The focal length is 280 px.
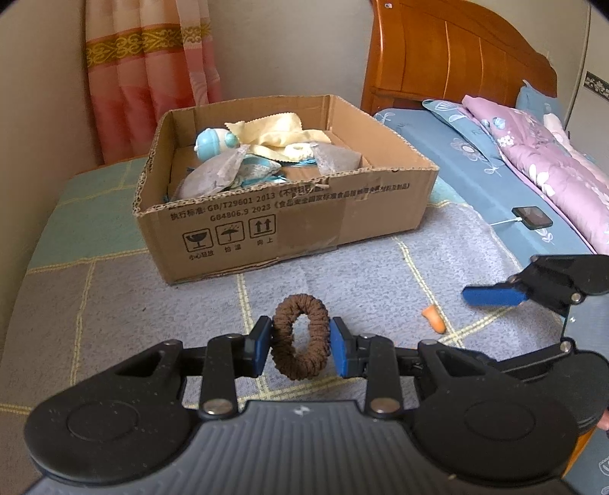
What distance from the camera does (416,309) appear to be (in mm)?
218

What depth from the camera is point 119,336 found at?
0.179 metres

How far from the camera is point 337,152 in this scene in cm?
27.1

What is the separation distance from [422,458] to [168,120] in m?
0.400

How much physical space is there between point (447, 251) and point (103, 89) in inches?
28.03

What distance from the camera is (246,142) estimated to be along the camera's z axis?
333 millimetres

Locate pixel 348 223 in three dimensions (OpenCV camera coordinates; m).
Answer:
(0.040, -0.027, 0.236)

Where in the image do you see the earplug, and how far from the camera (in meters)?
(433, 319), 0.204 meters

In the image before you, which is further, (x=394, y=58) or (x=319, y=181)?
(x=394, y=58)

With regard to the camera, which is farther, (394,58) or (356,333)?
(394,58)

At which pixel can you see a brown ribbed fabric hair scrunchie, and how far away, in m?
[300,337], 0.192 m

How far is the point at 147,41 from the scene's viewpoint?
409 mm

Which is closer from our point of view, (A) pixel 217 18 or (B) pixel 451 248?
(B) pixel 451 248

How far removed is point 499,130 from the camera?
72.3 centimetres

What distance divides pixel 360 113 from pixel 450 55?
1.049 meters

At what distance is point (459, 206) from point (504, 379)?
0.310 metres

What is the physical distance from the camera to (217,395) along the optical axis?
6.5 cm

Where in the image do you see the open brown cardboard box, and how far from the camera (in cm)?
[289, 213], 20.6 cm

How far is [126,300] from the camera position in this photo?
0.201 metres

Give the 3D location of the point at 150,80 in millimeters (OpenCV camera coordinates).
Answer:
(-335, -390, 476)
